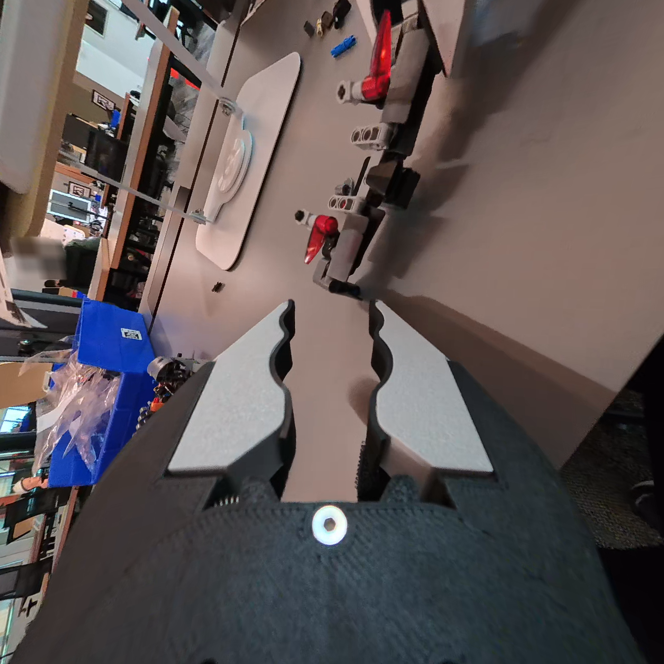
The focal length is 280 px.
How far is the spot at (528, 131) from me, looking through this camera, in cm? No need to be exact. The camera is 12cm from the spot at (528, 131).
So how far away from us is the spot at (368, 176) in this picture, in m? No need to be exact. Close to 0.13m.
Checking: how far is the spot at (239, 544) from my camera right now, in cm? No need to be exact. I'd estimate 5cm.
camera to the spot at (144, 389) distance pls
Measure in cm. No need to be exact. Approximately 43cm.
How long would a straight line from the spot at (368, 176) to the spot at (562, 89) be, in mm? Straight line: 79mm.
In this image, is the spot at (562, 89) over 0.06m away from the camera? Yes.
